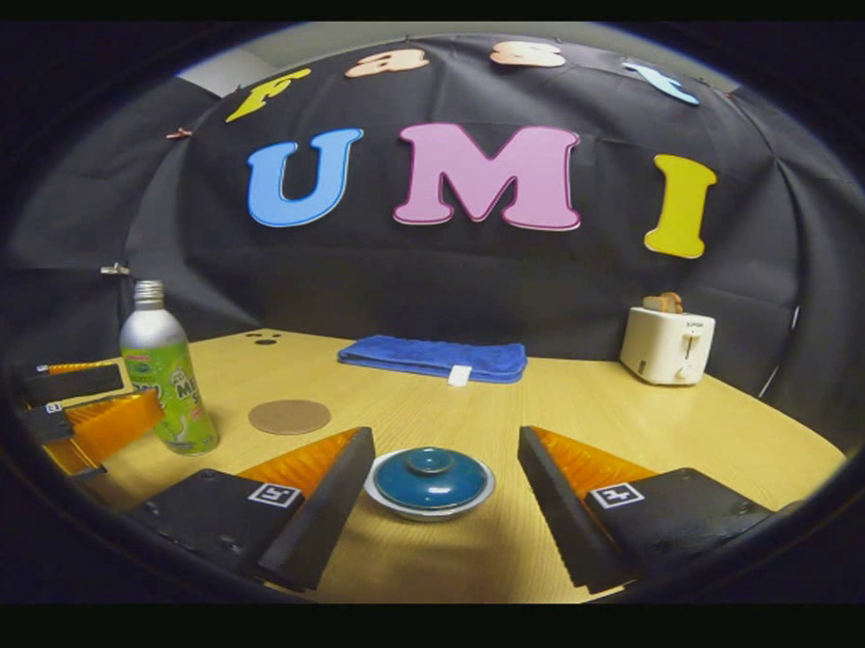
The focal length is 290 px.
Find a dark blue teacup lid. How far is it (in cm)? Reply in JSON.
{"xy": [428, 478], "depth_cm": 14.6}
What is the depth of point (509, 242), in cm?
51.8
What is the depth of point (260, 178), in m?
0.486
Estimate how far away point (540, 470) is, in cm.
10.3
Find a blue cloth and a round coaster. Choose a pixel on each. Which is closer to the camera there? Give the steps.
Blue cloth: at (376, 352), depth ≈ 53.0 cm
Round coaster: at (291, 416), depth ≈ 27.3 cm
Depths: 27.3 < 53.0
Closer: round coaster
